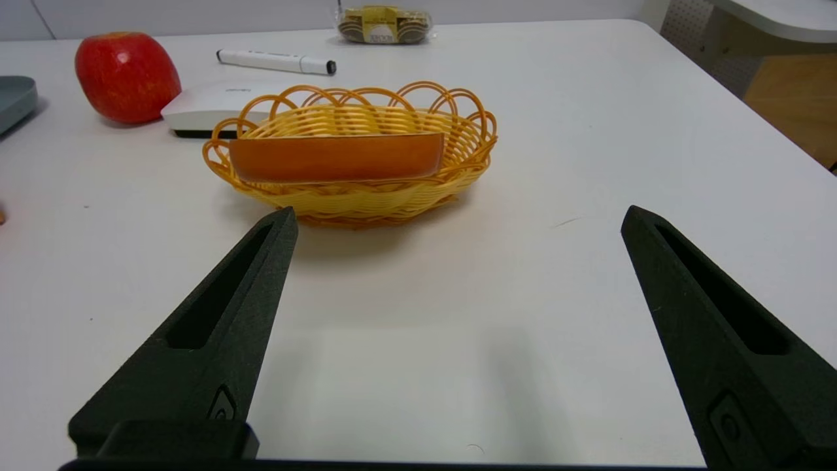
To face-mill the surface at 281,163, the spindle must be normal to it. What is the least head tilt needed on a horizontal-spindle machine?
25°

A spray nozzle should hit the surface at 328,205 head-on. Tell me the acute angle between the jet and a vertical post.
57°

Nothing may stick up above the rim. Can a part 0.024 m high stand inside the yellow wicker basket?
yes

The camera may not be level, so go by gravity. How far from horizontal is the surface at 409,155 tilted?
70°

